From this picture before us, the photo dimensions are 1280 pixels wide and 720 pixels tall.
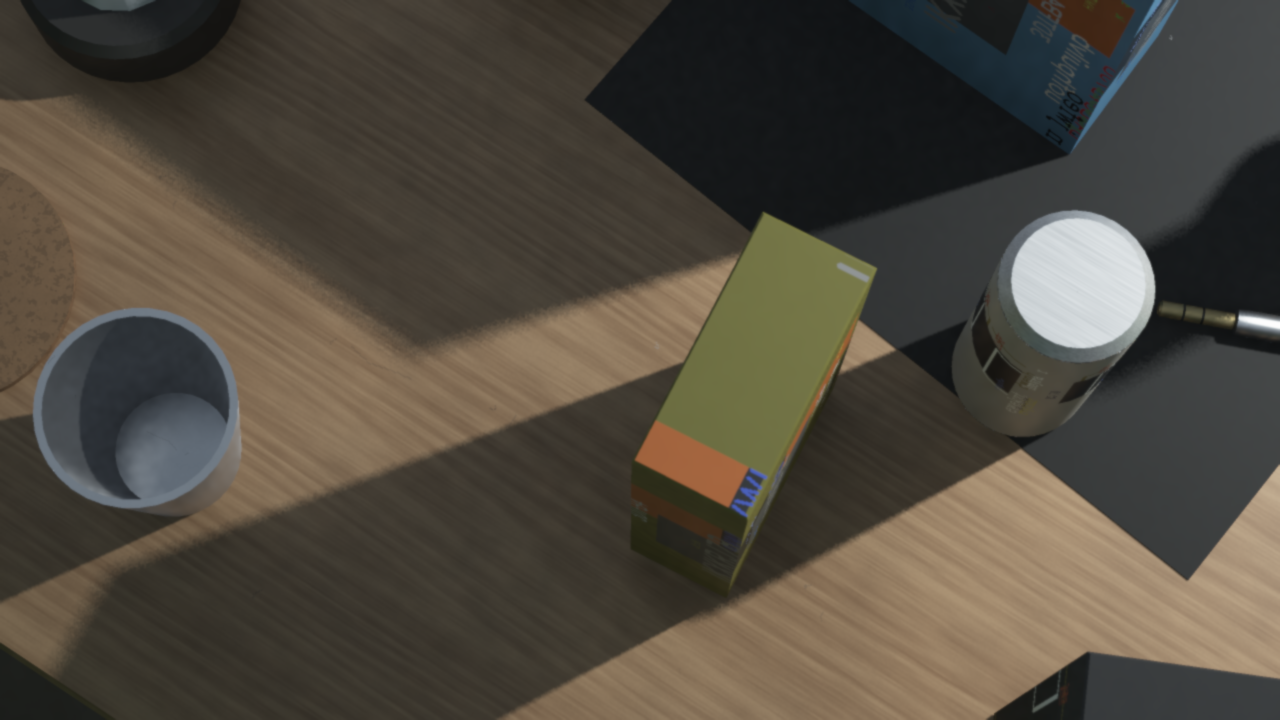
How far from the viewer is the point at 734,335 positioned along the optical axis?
2.654ft

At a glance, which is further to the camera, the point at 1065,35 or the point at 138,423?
the point at 138,423

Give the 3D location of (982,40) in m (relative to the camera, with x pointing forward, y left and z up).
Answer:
(0.968, -0.130, 0.121)

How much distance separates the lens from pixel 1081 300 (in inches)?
33.75

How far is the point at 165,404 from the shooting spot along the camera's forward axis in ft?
3.219

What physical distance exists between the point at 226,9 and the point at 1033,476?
36.2cm

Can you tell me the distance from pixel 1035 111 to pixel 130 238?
0.356 m

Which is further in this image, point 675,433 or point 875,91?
point 875,91

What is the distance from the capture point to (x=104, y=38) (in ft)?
3.222

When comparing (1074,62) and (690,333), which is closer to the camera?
(1074,62)

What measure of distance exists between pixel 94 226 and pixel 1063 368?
385mm

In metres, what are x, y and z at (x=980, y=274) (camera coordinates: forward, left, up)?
(0.998, -0.133, 0.033)

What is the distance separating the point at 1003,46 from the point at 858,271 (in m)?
0.184

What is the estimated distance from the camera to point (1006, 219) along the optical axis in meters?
1.003

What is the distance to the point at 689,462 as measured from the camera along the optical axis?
0.800 meters

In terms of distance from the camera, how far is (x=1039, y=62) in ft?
3.120

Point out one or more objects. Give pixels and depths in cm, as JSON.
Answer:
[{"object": "can", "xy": [1052, 322], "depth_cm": 85.5}, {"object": "plug", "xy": [1226, 320], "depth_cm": 98.6}]

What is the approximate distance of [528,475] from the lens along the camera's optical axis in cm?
98.0
